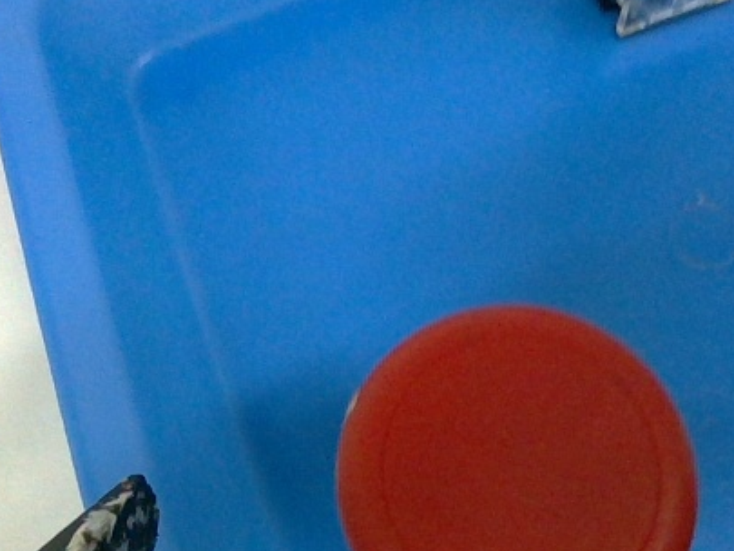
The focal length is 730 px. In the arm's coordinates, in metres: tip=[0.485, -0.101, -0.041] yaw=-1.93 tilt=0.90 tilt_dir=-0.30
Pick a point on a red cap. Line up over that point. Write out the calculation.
Red cap: at (515, 479)
Where the gripper would land: (464, 490)
Error right in the image ≈ 0.005 m
Error up in the image ≈ -0.002 m
Image right, in the arm's axes = (cos(yaw), sin(yaw)) = (cos(-1.93), sin(-1.93)) = (-0.352, -0.936)
Image up, in the arm's axes = (-sin(yaw), cos(yaw)) = (0.936, -0.352)
Move = error right × image right + error up × image up = 0.005 × (-0.352, -0.936) + (-0.002) × (0.936, -0.352) = (-0.004, -0.004) m
New position = tip + move = (0.485, -0.101) + (-0.004, -0.004) = (0.481, -0.105) m
Distance to move = √((-0.004)² + (-0.004)²) = 0.006 m
Already lined up (within 0.02 m)? 0.006 < 0.02, so yes
